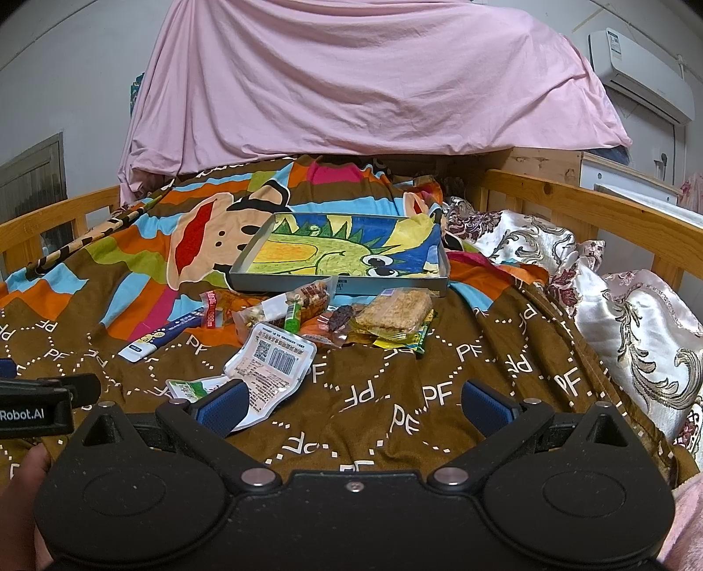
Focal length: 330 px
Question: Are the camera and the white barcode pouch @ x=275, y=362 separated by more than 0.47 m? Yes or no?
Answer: no

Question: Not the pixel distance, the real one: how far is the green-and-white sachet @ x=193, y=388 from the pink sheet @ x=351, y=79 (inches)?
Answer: Around 32.8 in, point to point.

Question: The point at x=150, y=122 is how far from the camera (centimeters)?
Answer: Approximately 81.1 cm.

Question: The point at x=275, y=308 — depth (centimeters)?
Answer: Close to 40.9 cm.

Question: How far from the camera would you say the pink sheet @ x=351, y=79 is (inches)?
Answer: I'd estimate 29.1 in.

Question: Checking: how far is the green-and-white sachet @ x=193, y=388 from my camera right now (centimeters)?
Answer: 30.1 cm.

